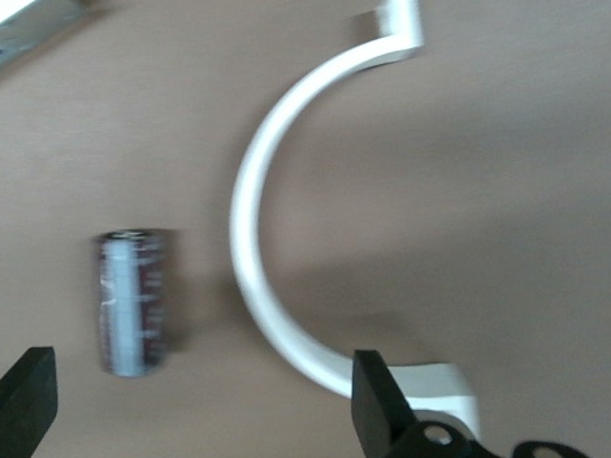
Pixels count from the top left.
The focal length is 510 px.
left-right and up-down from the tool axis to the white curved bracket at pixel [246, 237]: 1.5 centimeters right; 3.5 centimeters up
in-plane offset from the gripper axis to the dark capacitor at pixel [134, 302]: 3.3 centimeters left; 0.8 centimeters up
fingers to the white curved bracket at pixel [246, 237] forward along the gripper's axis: 5.7 centimeters
